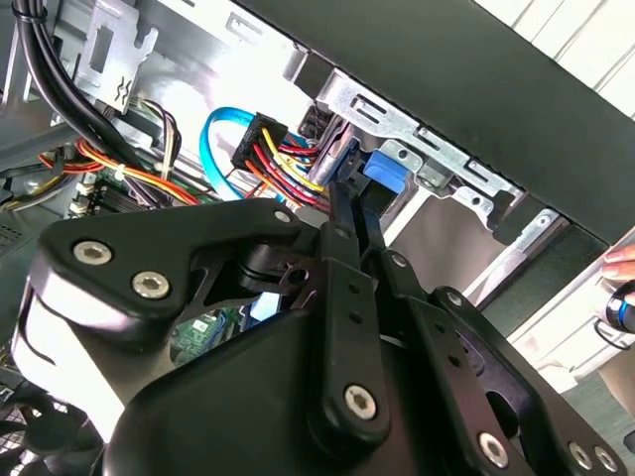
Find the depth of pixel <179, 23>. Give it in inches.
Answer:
10.8 inches
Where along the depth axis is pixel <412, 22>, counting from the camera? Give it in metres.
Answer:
0.116 metres
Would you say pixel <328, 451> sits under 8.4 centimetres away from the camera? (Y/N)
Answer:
Y
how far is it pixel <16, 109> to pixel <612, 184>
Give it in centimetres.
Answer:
27.2 centimetres
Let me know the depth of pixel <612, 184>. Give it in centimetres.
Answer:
13.3 centimetres
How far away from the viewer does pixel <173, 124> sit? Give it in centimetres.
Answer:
26.0 centimetres
